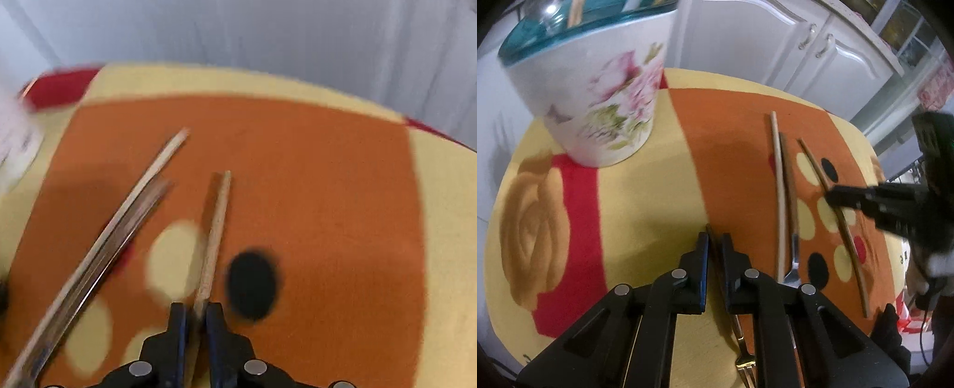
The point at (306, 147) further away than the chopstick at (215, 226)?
Yes
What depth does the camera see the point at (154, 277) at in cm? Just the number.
13.5
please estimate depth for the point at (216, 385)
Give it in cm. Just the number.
6.8
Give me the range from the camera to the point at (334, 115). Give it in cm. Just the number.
17.4
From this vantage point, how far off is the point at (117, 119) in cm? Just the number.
20.1
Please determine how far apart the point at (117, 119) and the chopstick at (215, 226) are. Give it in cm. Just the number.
12.4
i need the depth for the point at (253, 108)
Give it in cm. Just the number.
18.5
